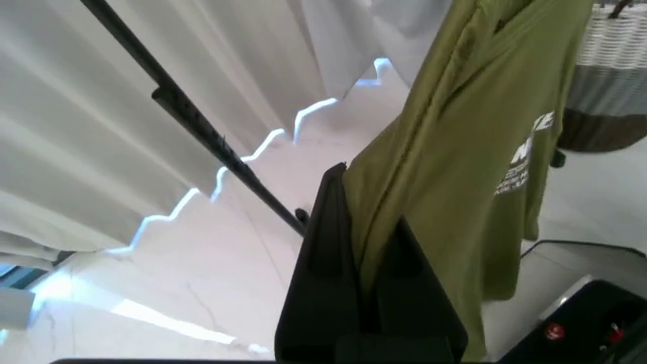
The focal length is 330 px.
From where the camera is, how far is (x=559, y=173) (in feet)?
3.165

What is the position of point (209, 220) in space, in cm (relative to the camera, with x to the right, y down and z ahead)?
(-44.3, 14.8, 129.8)

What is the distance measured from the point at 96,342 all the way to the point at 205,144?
1.087 meters

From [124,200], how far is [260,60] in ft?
2.461

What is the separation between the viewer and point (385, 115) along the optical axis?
1284mm

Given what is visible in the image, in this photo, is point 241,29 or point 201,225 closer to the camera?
point 241,29

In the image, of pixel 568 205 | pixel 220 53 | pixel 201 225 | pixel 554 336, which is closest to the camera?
pixel 554 336

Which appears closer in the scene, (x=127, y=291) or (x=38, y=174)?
(x=38, y=174)

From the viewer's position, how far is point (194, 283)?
117.0cm

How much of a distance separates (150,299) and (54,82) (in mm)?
776

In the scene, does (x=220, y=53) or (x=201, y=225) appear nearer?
(x=220, y=53)

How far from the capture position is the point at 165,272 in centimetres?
123.6

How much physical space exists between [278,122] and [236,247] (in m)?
0.520

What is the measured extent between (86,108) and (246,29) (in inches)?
21.55

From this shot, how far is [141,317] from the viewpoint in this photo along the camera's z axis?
1.166m

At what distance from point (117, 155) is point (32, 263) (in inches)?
24.50

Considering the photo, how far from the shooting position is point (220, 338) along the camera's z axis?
1036 mm

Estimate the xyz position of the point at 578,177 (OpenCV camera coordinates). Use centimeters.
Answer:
(74.6, -1.8, 94.2)

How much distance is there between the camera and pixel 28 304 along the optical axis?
1313mm

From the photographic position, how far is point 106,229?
126.8 centimetres

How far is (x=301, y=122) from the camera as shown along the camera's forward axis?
1.415 m

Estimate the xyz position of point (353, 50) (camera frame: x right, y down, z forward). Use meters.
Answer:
(0.070, -0.297, 0.729)

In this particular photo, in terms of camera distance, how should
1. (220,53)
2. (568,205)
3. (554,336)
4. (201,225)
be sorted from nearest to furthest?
(554,336)
(568,205)
(220,53)
(201,225)
